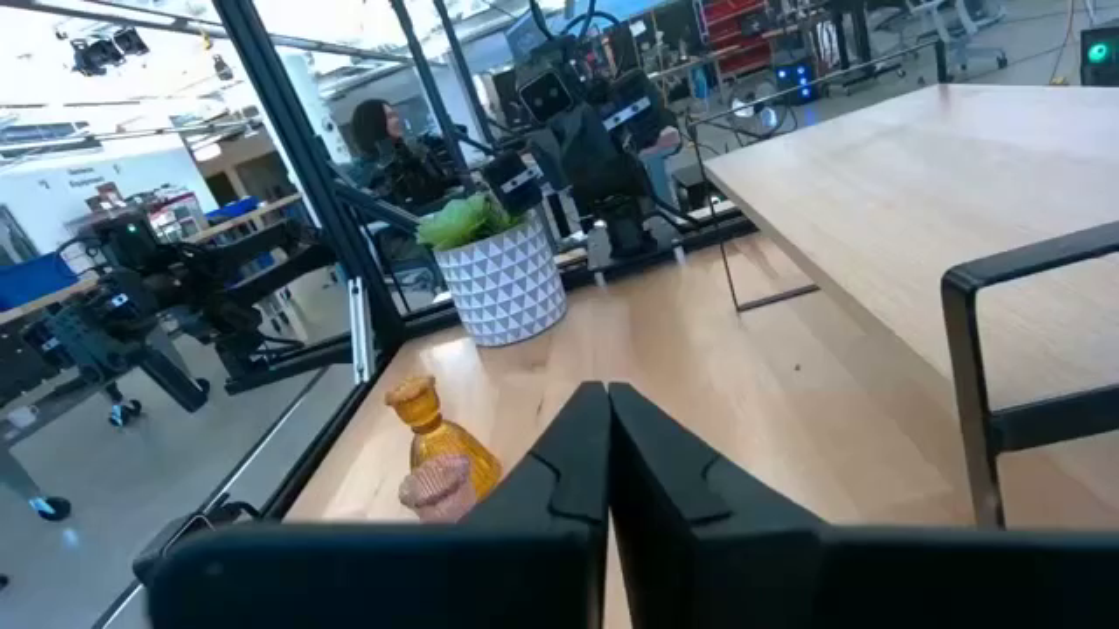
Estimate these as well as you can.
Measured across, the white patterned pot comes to 122 mm.
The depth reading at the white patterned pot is 624 mm.
